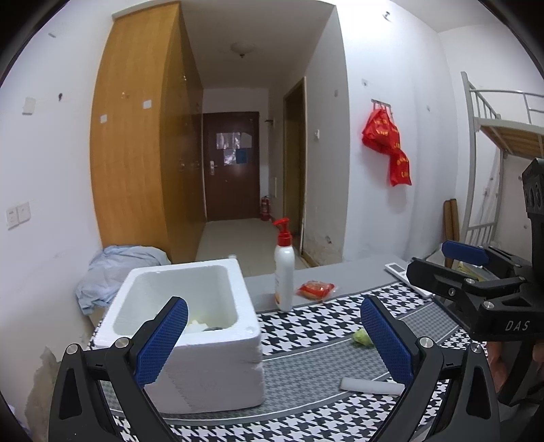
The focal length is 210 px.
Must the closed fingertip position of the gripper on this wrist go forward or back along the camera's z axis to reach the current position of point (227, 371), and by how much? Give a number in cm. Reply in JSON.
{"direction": "forward", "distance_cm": 5.1}

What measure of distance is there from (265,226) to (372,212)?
2243 millimetres

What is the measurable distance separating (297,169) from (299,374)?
274.6 centimetres

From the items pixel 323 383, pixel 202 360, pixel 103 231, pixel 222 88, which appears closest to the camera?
pixel 202 360

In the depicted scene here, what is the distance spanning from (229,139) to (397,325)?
154.40 inches

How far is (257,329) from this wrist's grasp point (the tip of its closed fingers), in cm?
7.7

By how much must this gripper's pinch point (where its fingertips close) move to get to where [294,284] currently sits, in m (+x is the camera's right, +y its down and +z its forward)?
(0.057, 0.092, 0.415)

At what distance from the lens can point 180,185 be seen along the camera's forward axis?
1777 mm

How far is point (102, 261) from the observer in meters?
1.059

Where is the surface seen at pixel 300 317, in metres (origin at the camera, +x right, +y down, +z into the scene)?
(0.058, 0.173, 0.423)

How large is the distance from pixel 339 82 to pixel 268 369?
1742 mm

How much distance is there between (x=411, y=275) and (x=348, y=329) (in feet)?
1.018

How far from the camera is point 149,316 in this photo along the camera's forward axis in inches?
10.55

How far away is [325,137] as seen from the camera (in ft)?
5.225

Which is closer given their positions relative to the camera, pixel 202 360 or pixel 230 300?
pixel 202 360

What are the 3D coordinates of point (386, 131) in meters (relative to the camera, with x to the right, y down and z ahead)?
(0.785, -0.731, 1.167)

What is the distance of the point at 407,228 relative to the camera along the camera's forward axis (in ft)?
5.379

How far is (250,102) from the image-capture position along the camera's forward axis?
3.299 meters

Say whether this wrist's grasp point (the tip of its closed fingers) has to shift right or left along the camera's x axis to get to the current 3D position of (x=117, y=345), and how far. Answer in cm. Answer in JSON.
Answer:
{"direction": "left", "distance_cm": 6.3}

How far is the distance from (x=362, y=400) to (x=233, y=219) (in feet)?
12.614

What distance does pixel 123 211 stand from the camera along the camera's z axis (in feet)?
3.872

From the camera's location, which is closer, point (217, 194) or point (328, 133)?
point (328, 133)

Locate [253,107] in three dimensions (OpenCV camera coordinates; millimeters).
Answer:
(-369, -2388, 3348)

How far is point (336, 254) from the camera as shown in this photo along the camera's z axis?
165.4cm

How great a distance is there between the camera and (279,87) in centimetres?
261.7

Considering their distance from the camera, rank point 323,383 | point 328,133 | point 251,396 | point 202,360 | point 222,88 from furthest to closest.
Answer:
point 222,88
point 328,133
point 323,383
point 251,396
point 202,360

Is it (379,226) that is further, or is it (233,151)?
(233,151)
